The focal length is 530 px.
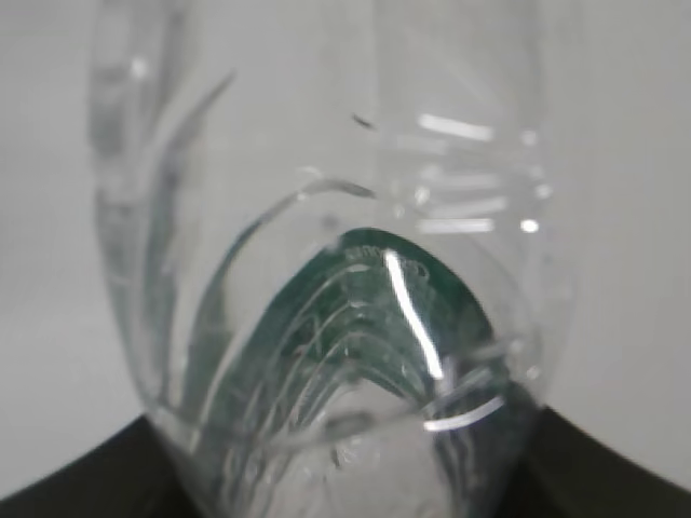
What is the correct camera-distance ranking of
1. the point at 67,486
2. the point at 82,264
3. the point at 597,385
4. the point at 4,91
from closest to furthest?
1. the point at 67,486
2. the point at 4,91
3. the point at 82,264
4. the point at 597,385

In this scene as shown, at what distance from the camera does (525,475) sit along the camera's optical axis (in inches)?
2.70

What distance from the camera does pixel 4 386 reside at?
0.249m

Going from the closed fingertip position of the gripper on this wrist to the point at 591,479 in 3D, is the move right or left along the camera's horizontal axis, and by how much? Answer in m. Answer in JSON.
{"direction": "right", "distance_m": 0.031}

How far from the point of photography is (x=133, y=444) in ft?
0.249

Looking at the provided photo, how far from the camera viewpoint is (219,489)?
91 millimetres

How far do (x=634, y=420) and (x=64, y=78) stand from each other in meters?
0.382

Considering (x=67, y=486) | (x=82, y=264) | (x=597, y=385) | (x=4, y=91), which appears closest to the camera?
(x=67, y=486)

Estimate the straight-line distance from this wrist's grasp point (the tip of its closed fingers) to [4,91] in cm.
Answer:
17.8

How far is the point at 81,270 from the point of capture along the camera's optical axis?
0.887ft

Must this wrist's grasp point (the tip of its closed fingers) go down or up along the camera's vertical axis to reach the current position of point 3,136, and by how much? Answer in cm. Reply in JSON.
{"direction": "up", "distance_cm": 6.6}

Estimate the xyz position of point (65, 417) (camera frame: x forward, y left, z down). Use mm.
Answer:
(292, 155, 97)

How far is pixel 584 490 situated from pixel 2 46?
0.233m

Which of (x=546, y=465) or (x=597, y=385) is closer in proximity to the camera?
(x=546, y=465)

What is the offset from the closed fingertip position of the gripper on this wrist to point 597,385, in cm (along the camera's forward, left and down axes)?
(23.4, -16.7, 7.2)

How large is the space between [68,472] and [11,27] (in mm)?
195

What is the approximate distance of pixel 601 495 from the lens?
6.2cm

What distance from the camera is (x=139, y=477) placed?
67mm

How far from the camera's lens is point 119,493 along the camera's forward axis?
63 millimetres

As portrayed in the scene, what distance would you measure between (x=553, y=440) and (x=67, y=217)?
24.3 cm

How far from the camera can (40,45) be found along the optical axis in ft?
0.704

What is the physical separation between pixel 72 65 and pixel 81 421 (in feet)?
0.647

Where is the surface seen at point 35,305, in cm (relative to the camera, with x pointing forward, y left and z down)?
(25.0, 14.7, 3.1)

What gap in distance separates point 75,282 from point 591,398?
12.69 inches

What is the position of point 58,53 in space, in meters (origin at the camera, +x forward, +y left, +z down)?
(0.223, 0.121, -0.078)

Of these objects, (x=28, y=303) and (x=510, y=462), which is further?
(x=28, y=303)

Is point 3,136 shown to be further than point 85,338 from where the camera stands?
No
